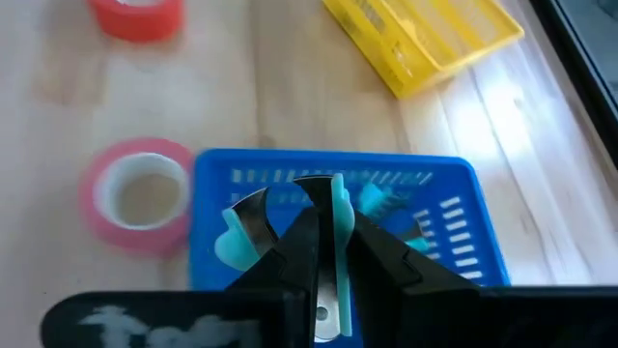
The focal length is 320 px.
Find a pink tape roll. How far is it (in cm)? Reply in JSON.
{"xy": [138, 158], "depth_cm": 17.0}
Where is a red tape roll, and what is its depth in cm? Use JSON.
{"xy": [138, 23], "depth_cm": 21.4}
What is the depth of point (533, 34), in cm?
36.9
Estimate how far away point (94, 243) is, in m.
0.169
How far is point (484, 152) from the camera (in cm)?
27.3
